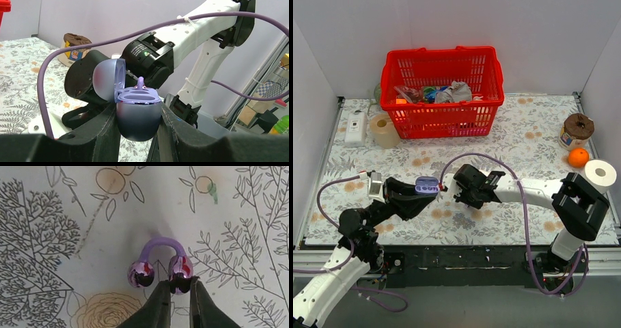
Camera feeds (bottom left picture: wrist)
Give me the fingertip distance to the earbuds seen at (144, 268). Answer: 0.8 inches
